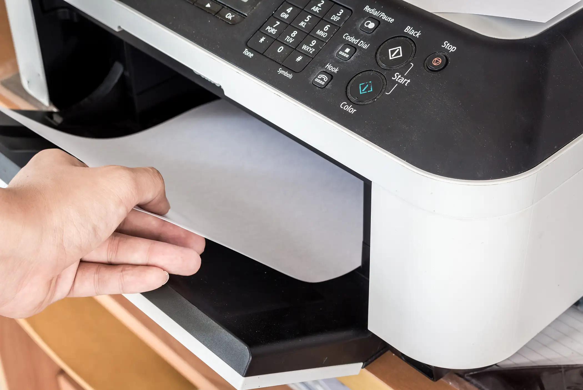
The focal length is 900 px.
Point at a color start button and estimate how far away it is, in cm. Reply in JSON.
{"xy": [366, 87], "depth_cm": 43.5}
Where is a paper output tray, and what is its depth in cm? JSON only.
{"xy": [270, 315], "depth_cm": 48.2}
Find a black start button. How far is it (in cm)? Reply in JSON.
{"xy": [395, 52], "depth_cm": 43.7}
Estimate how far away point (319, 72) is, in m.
0.45
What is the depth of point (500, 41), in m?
0.43
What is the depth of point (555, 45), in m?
0.43
